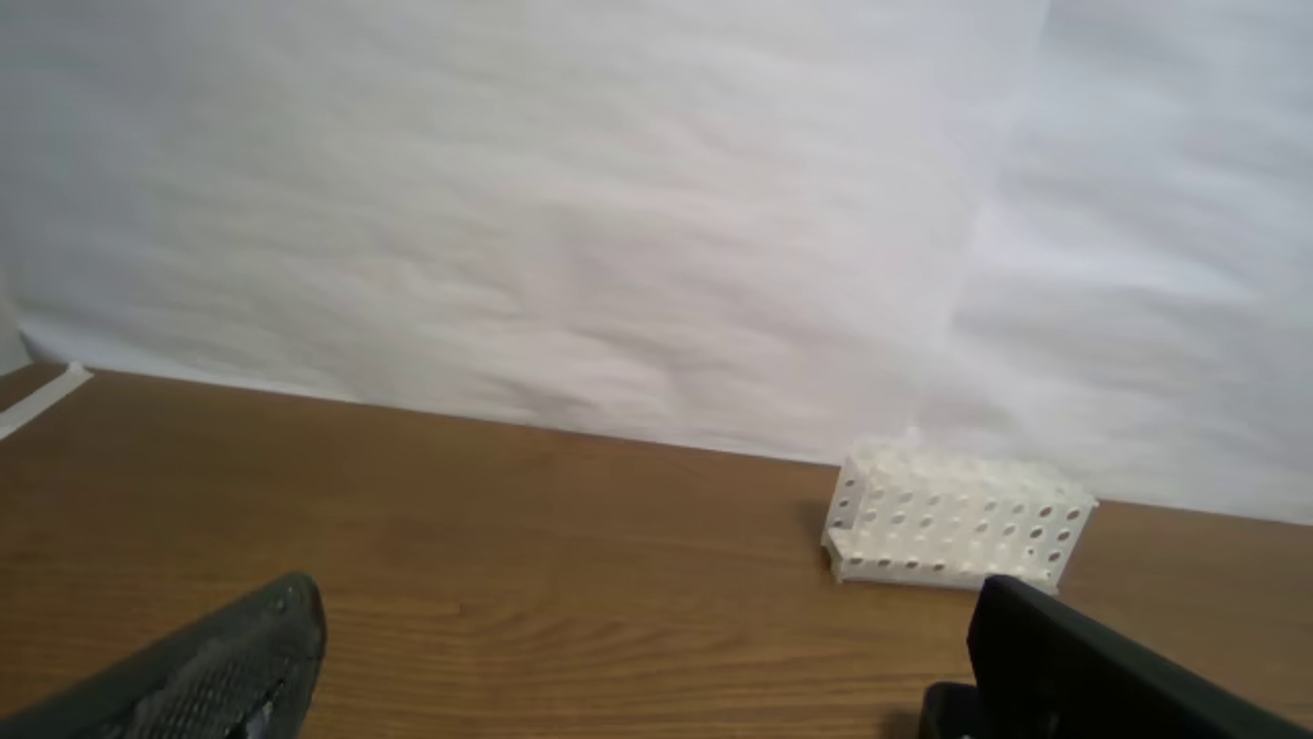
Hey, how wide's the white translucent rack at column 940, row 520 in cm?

10.0 cm

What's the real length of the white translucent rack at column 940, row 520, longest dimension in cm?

18.6 cm

